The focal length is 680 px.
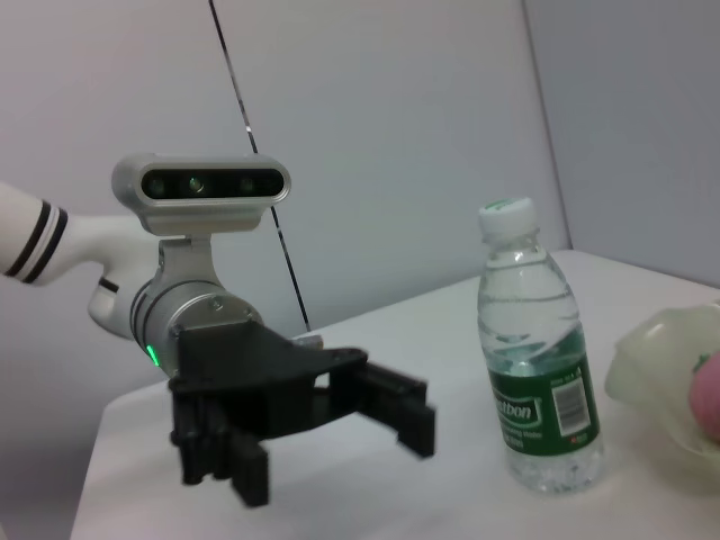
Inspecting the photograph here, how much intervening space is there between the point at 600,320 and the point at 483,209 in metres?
0.313

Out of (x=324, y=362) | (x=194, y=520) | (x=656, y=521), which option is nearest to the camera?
(x=324, y=362)

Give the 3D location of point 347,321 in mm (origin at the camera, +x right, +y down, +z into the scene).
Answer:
(-24, 60, 823)

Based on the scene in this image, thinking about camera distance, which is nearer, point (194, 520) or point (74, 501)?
point (194, 520)

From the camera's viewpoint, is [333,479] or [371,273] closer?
[333,479]

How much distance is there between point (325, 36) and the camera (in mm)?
795

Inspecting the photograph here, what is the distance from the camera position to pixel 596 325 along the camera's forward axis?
63.4cm

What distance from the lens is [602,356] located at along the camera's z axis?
573mm

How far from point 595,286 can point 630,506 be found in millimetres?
375

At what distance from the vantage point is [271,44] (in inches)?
31.02

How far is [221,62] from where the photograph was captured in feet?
2.546

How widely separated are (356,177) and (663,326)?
45.0 cm

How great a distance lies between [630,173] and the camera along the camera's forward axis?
72.4cm

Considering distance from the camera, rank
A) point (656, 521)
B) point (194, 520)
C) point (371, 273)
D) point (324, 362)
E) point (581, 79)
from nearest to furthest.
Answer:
point (324, 362)
point (656, 521)
point (194, 520)
point (581, 79)
point (371, 273)

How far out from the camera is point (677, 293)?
0.660 meters

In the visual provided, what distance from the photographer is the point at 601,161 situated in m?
0.765

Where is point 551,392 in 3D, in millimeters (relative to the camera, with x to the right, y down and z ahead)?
(105, 69, 389)

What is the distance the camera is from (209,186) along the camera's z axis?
374mm

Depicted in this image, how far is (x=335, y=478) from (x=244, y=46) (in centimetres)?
51.4

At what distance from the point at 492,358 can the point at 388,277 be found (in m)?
0.480

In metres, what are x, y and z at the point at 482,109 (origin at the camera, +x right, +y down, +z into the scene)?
(0.141, -0.199, 0.841)

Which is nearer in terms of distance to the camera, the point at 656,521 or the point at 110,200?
the point at 656,521

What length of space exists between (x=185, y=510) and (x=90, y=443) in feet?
1.170
